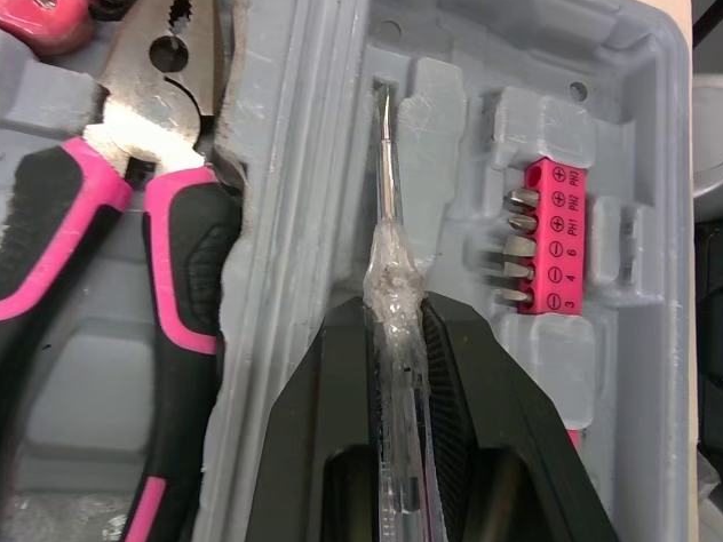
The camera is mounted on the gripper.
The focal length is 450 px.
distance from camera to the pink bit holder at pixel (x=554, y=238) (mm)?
I'd say 128 millimetres.
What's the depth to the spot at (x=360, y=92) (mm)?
Estimated at 120 millimetres.
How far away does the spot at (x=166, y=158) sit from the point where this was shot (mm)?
Its depth is about 105 millimetres.
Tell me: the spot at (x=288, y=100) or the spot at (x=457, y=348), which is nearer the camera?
The spot at (x=457, y=348) is in front.
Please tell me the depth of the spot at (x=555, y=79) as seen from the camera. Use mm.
Close to 147 millimetres.
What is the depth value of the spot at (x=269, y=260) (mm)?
107 millimetres or so.
